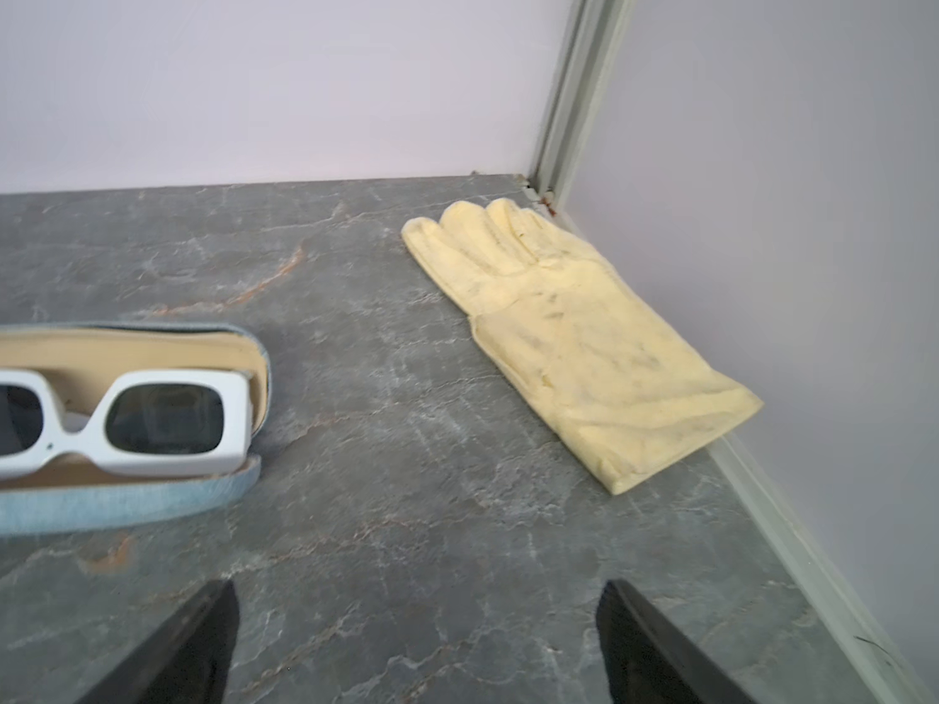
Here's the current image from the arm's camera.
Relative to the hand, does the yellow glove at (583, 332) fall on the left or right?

I'd say right.

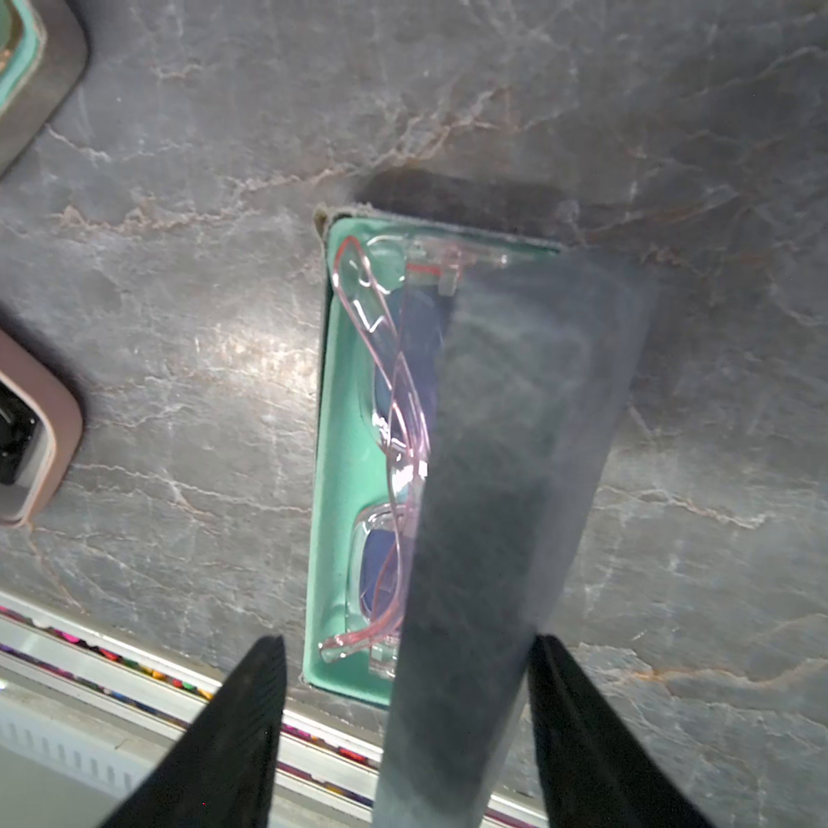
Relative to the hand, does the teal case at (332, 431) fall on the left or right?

I'd say left.

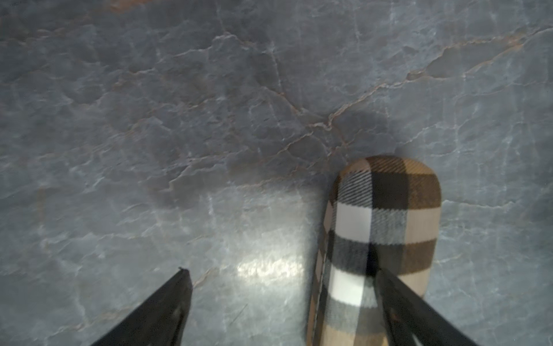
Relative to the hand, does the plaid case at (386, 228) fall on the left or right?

I'd say right.

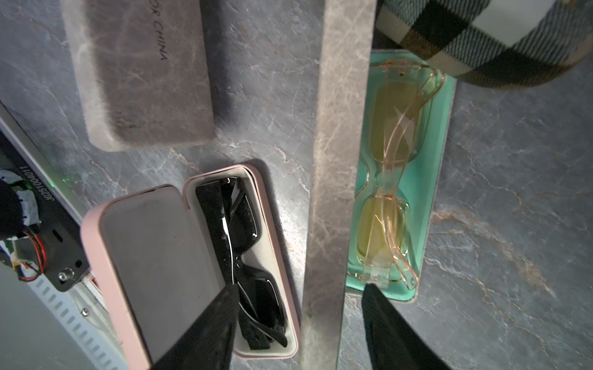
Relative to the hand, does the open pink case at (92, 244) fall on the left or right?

I'd say left.

